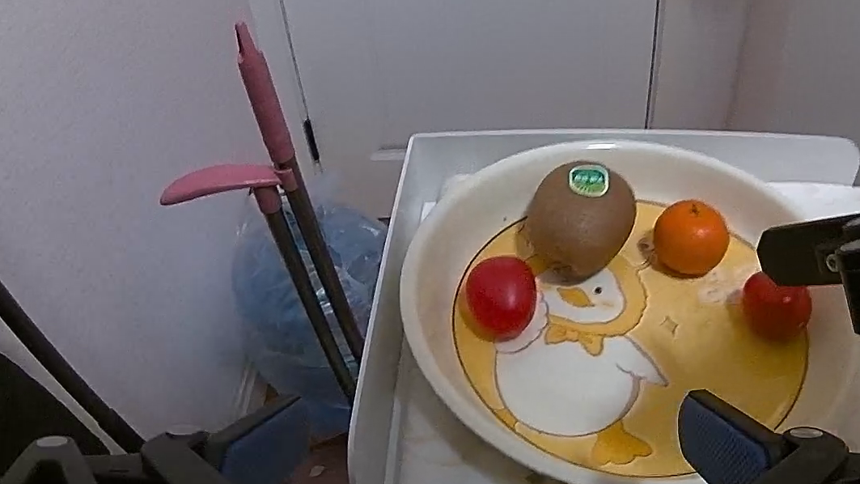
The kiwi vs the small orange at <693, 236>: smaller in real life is the small orange.
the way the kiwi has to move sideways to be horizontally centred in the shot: left.
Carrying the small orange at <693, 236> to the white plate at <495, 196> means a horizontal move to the left in the frame.
